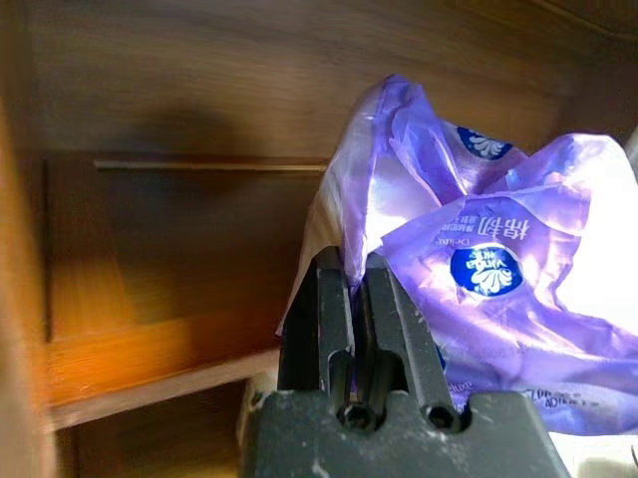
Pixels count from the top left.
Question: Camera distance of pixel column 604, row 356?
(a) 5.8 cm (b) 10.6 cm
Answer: (b)

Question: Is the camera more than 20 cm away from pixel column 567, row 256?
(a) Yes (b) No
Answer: (b)

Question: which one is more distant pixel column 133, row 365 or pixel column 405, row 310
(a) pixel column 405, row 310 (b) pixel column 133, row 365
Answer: (b)

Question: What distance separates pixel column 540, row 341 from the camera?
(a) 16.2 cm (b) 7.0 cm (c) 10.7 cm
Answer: (c)

